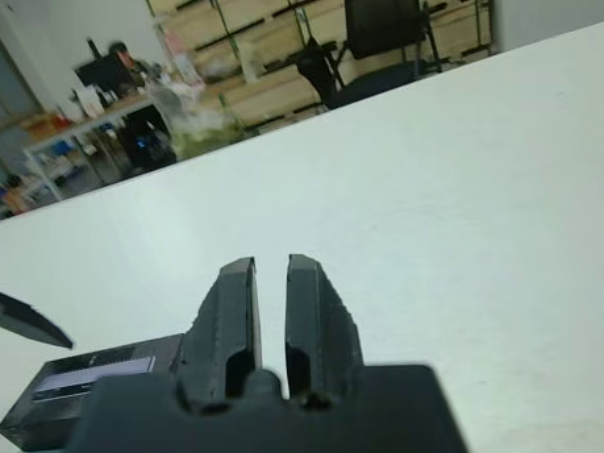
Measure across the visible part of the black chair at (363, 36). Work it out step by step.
True size ≈ 69.2 cm
Edges: (299, 58), (428, 14)
Size in pixels = √((428 - 299)² + (58 - 14)²) = 136 px
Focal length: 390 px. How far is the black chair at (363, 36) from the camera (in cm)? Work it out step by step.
Depth = focal length · true size / size in pixels = 390 · 69.2 / 136 = 198.4 cm
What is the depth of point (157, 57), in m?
3.81
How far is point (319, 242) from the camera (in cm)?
32.0
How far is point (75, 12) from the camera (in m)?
3.79
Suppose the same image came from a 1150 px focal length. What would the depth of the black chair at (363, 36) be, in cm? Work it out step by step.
Depth = focal length · true size / size in pixels = 1150 · 69.2 / 136 = 585.1 cm
